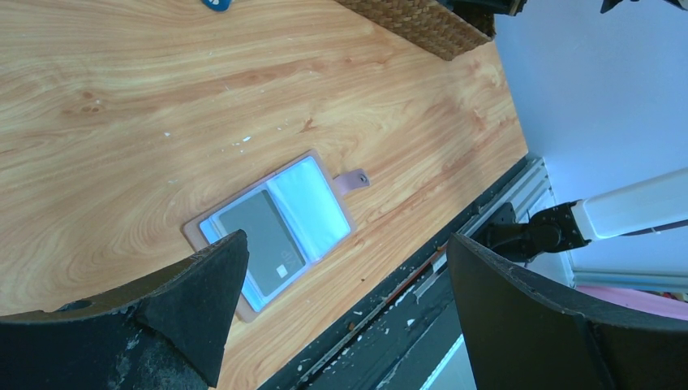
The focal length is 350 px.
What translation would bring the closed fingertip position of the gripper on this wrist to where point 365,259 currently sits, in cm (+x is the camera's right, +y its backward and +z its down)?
(1.9, -26.4, 5.4)

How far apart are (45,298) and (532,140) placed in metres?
0.84

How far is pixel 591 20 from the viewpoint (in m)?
0.61

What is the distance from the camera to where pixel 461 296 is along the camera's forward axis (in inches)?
5.15

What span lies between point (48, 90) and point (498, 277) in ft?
1.01

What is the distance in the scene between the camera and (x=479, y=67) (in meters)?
0.64

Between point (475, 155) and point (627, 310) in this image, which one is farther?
point (475, 155)

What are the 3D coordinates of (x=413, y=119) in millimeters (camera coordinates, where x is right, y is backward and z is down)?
(89, -498, -111)

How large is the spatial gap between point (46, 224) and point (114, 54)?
0.14 m

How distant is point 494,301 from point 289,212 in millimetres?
265

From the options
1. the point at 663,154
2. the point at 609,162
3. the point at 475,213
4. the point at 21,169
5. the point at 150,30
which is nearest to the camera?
the point at 21,169

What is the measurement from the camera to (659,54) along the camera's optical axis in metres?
0.57

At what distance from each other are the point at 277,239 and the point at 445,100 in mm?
366

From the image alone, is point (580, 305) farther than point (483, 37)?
No

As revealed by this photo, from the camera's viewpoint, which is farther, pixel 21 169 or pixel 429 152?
pixel 429 152

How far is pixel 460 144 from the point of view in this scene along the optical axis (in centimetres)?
57.0

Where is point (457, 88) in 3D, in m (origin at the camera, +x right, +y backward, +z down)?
(0.179, -0.583, -0.184)

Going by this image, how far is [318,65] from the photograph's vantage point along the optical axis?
399mm

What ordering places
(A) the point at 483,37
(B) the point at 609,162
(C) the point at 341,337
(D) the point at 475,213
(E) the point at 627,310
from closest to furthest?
(E) the point at 627,310, (C) the point at 341,337, (A) the point at 483,37, (D) the point at 475,213, (B) the point at 609,162

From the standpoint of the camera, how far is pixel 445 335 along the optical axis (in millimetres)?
488

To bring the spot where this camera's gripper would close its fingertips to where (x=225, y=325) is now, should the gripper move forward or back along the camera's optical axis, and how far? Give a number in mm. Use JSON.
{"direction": "back", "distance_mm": 26}

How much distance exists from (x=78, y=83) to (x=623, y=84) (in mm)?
791

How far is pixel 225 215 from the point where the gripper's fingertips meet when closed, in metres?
0.19

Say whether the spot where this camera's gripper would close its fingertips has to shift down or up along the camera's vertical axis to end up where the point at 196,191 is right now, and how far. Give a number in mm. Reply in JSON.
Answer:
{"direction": "up", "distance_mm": 24}

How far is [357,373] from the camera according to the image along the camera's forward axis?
1.274 feet

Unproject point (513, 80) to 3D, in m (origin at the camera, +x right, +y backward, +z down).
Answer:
(0.346, -0.742, -0.250)

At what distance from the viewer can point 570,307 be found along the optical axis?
0.243 ft
